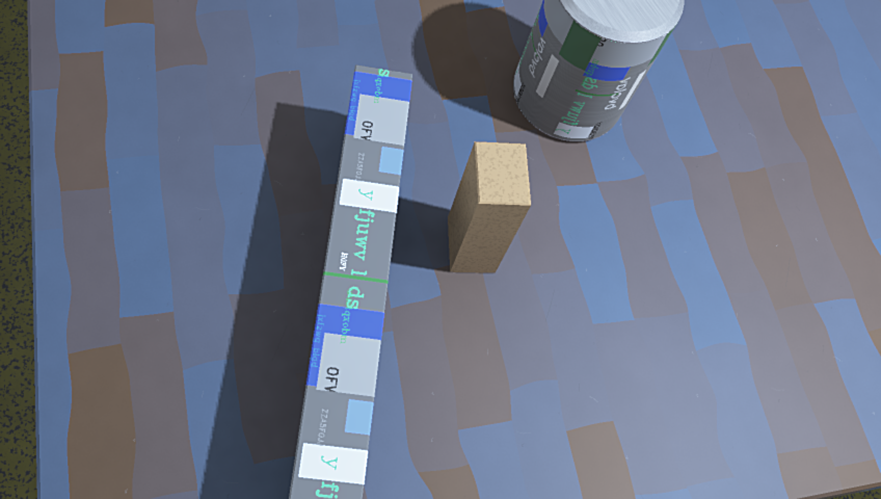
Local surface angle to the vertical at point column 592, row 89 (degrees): 0 degrees
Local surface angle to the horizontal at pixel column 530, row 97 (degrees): 90 degrees
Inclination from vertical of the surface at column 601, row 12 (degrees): 90 degrees
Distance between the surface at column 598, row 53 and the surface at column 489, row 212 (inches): 4.5 inches
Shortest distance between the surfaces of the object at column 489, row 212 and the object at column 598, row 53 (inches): 2.8 inches
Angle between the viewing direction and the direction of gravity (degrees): 26 degrees
